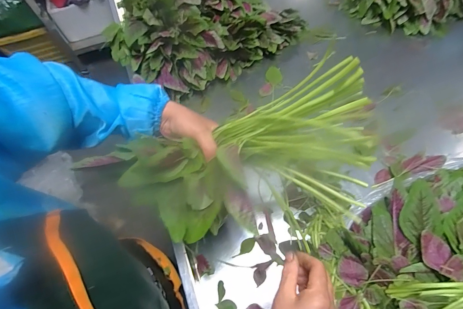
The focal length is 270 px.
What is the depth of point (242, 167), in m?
0.30
